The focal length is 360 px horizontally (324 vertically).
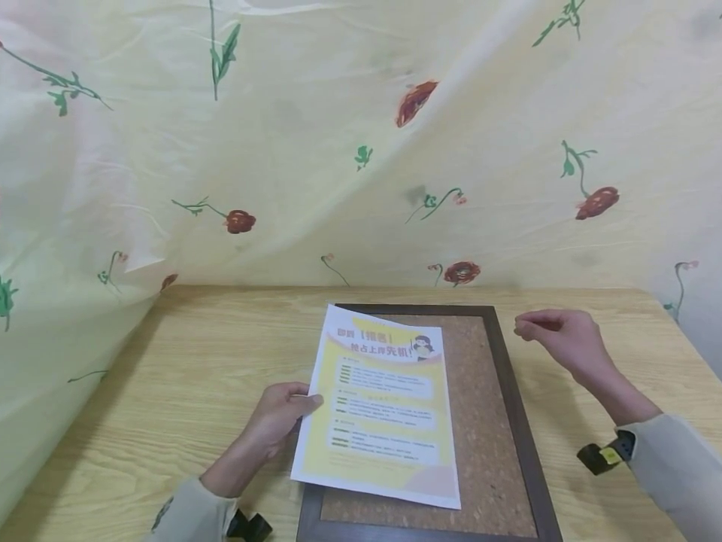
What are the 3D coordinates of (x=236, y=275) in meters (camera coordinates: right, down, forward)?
(-0.265, 0.011, 0.753)

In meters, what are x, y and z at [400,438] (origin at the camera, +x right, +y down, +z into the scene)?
(0.052, 0.250, 0.482)

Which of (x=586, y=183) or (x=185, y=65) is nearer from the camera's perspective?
(x=185, y=65)

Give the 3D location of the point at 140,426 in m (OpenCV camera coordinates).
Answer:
(-0.341, 0.267, 0.544)

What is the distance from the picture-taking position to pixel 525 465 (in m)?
0.465

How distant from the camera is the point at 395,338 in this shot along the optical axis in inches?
24.26

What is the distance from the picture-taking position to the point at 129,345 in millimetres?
674

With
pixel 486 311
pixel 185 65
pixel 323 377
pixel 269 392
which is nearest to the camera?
pixel 185 65

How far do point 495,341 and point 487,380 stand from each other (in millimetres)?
83

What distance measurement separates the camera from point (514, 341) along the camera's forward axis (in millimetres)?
610

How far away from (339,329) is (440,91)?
1.334 feet

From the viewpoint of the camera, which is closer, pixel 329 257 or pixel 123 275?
pixel 123 275

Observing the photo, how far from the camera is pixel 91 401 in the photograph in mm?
575

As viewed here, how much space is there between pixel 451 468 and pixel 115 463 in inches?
18.54

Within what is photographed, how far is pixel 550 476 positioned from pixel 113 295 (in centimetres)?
67.5

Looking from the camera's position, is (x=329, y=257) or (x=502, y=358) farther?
(x=329, y=257)

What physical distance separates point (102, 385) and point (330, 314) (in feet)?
1.358

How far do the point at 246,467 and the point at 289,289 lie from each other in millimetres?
420

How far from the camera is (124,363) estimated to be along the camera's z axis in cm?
64.0

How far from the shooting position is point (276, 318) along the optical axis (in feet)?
2.329

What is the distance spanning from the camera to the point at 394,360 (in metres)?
0.584

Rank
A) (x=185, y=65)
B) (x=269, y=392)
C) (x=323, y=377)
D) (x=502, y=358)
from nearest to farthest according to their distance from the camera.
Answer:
(x=185, y=65) < (x=269, y=392) < (x=323, y=377) < (x=502, y=358)

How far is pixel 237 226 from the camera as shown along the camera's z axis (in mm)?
647
